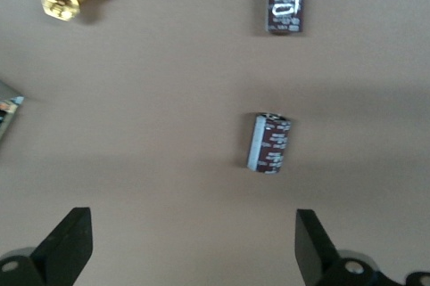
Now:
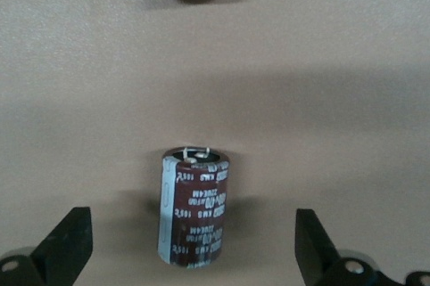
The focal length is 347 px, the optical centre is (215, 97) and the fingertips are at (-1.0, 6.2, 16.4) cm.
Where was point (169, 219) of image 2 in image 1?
[258, 147]
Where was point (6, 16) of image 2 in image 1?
[174, 33]
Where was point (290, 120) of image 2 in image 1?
[330, 110]
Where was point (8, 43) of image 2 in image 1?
[173, 48]
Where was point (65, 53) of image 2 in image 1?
[204, 56]
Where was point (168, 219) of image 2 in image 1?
[257, 147]
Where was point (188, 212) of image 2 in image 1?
[269, 144]
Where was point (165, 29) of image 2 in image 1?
[262, 48]
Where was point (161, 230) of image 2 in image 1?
[251, 153]
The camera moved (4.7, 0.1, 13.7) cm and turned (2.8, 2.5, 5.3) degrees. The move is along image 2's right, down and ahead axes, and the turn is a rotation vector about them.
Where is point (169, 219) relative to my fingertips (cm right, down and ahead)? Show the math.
In image 1: (258, 147)
Lens distortion: small
Corrected for the turn = (258, 147) rotated by (-2.8, -2.5, -5.3) degrees = (248, 161)
Disparity in x = 248 - 169 = 79 px
Pixels from centre = 248 - 215 = 33 px
Depth = (focal length · move right - pixels from centre · move ahead) / disparity = (347 · 4.7 - 33 · 13.7) / 79 = (1630.9 - 452.1) / 79 = 1178.8 / 79 = 14.9 cm
Right of the camera = (x - centre x) · depth / focal length = (169 - 215) · 14.9 / 347 = -2.0 cm
Down from the camera = (y - centre y) · depth / focal length = (219 - 97) · 14.9 / 347 = 5.2 cm
Offset = (right, down, depth) - fingertips = (-2.0, 5.2, 14.9) - (-1.0, 6.2, 16.4) = (-1.0, -1.0, -1.5) cm
Is that point where the fingertips would close? maybe
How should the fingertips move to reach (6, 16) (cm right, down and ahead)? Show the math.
In image 1: (174, 33)
Lens distortion: small
Corrected for the turn = (174, 33) rotated by (-2.8, -2.5, -5.3) degrees = (154, 55)
Disparity in x = 154 - 6 = 148 px
Pixels from centre = 154 - 215 = -61 px
Depth = (focal length · move right - pixels from centre · move ahead) / disparity = (347 · 4.7 - (-61) · 13.7) / 148 = (1630.9 - (-835.7)) / 148 = 2466.6 / 148 = 16.7 cm
Right of the camera = (x - centre x) · depth / focal length = (6 - 215) · 16.7 / 347 = -10.1 cm
Down from the camera = (y - centre y) · depth / focal length = (16 - 97) · 16.7 / 347 = -3.9 cm
Offset = (right, down, depth) - fingertips = (-10.1, -3.9, 16.7) - (-1.0, 6.2, 16.4) = (-9.1, -10.1, 0.3) cm
Is that point where the fingertips would close? no
